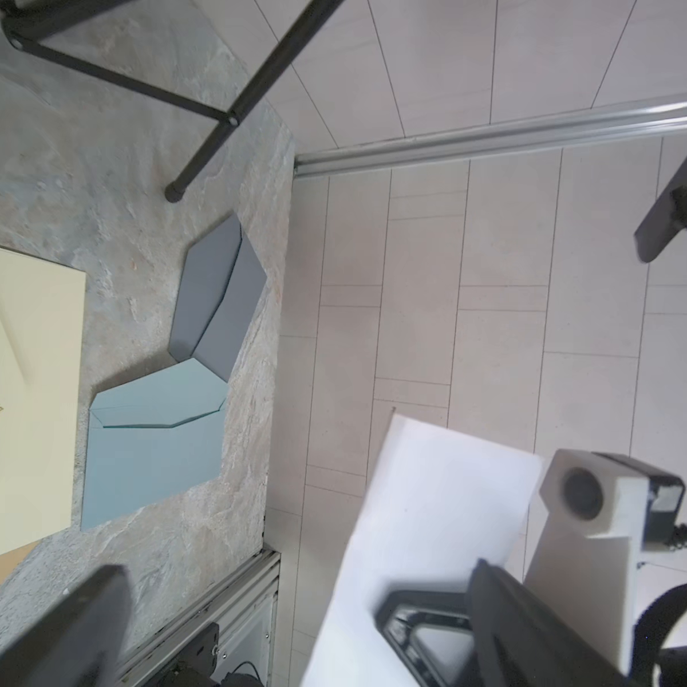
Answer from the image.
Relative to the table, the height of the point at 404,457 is 30.4cm.
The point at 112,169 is 0.0cm above the table.
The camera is 32.8cm above the table.
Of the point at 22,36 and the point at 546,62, the point at 546,62 is higher.
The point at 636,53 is 46.7cm above the table.
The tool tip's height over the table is 29.4cm.
